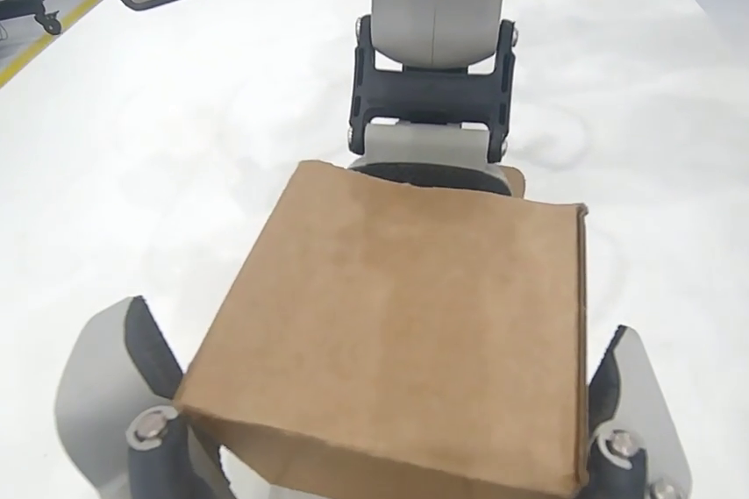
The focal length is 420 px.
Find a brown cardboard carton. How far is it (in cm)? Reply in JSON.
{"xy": [391, 354], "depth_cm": 9.1}
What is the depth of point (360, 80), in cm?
12.9
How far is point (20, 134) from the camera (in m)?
0.272
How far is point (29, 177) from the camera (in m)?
0.247
